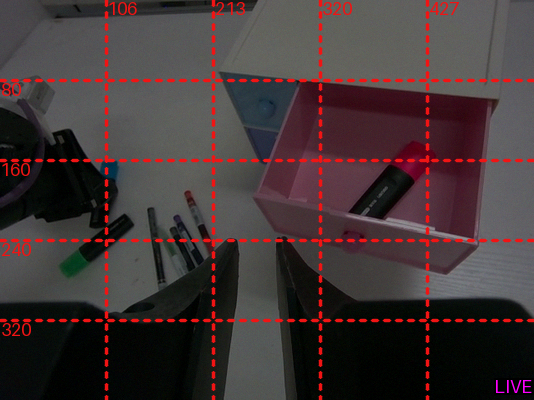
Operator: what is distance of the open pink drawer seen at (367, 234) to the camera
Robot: About 0.236 m.
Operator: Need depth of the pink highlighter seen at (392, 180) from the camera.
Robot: Looks like 0.281 m.
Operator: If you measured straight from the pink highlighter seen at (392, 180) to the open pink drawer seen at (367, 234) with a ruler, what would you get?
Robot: Somewhere around 0.070 m.
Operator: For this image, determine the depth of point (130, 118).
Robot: Maybe 0.538 m.
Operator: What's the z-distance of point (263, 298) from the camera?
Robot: Depth: 0.361 m.
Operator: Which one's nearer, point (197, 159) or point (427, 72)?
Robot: The closer one is point (427, 72).
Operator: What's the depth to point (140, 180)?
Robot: Approximately 0.474 m.
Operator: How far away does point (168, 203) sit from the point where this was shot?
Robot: Looks like 0.445 m.
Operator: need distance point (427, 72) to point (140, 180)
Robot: Roughly 0.386 m in a straight line.
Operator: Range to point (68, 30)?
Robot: Estimated at 0.716 m.
